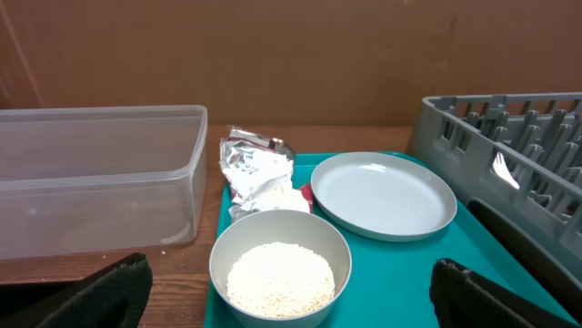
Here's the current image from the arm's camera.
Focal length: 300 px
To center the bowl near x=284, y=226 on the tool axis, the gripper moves 0.8 cm left and 11.7 cm down.
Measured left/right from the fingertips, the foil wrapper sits 4.6 cm left.
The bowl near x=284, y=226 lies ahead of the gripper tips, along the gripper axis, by 17.4 cm.
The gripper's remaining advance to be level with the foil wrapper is 28.4 cm.
